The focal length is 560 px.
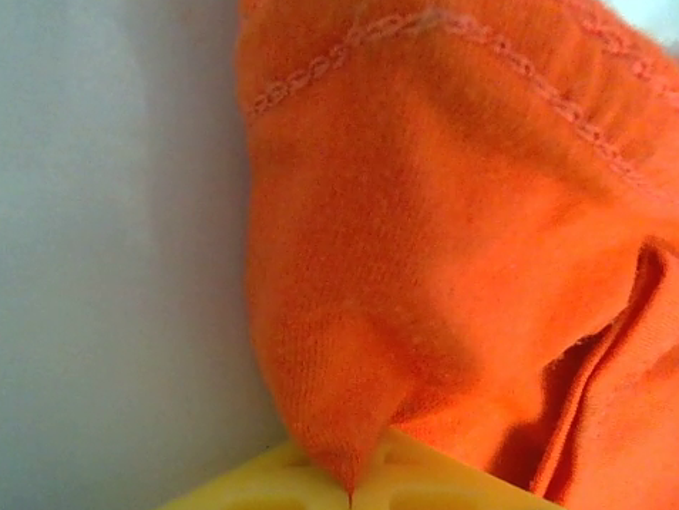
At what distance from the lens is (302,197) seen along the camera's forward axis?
6.4cm

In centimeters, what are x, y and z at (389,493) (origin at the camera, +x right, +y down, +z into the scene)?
(0.6, 3.0, 7.0)

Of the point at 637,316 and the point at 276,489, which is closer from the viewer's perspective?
the point at 276,489

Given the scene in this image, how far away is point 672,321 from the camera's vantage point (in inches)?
4.49

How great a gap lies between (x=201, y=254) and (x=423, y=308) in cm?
2.9

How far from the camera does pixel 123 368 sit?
0.07 metres

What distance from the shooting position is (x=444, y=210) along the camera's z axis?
0.06 meters

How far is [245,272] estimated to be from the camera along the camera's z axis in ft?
0.25

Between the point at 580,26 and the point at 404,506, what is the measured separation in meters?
0.06

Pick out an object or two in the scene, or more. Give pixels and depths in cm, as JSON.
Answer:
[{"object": "orange t-shirt", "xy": [457, 195], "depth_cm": 6.5}]

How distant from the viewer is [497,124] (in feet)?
0.21

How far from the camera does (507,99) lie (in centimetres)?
6.2

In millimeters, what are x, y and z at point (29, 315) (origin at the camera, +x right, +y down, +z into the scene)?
(-34, 7, 62)

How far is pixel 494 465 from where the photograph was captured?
10.7cm

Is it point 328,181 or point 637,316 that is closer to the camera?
point 328,181
